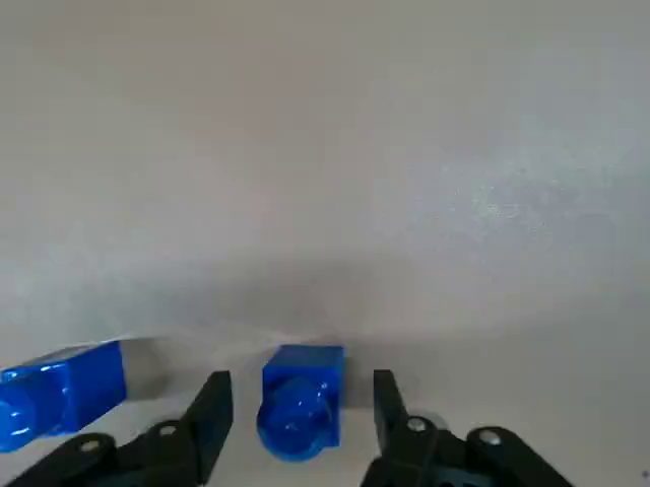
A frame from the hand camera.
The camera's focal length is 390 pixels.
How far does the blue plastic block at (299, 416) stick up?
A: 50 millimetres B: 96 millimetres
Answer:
A
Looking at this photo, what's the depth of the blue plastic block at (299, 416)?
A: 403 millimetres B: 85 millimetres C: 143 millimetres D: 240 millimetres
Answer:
C
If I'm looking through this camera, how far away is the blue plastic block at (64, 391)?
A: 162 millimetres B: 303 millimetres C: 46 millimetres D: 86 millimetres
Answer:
A
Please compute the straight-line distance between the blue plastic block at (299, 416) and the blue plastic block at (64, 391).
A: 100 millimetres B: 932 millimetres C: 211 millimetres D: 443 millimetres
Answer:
A
